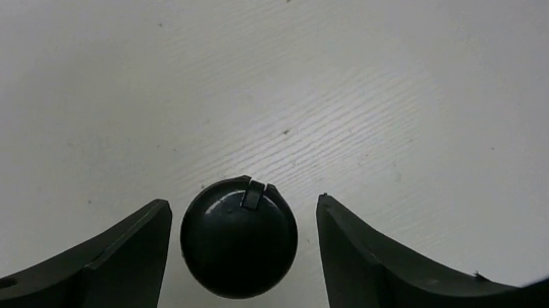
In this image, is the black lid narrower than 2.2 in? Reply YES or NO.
YES.
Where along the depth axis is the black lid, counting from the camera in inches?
5.3
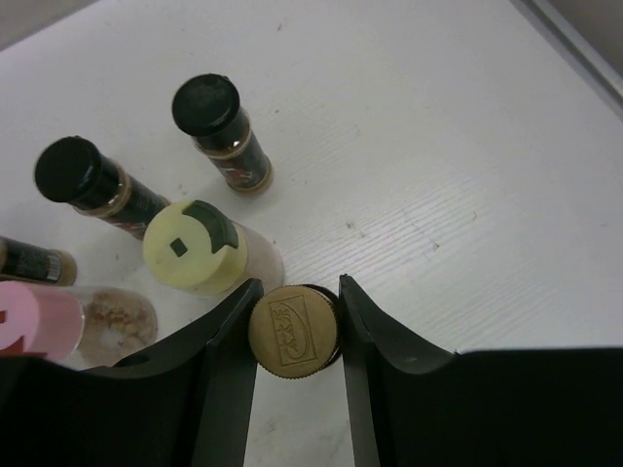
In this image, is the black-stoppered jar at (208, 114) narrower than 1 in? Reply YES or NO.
NO.
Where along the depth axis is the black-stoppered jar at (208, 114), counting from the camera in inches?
8.5
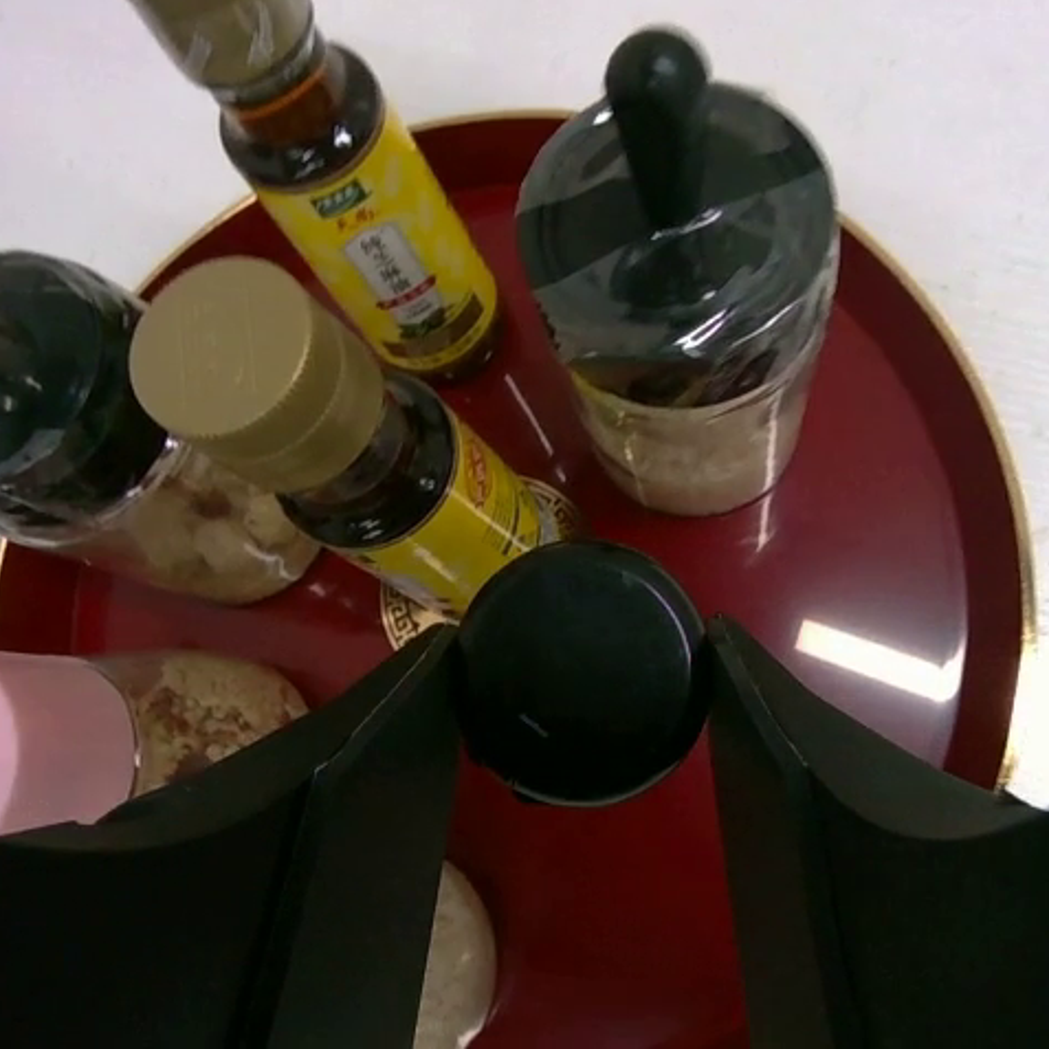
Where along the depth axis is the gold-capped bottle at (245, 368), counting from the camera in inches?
4.7
